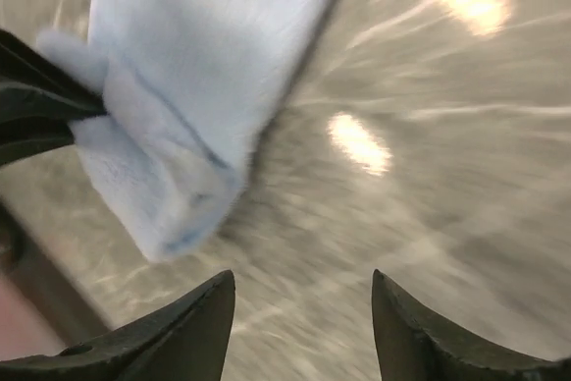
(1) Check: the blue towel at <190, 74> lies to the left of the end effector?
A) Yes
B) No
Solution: A
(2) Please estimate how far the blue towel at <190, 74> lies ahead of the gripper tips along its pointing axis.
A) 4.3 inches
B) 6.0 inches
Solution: B
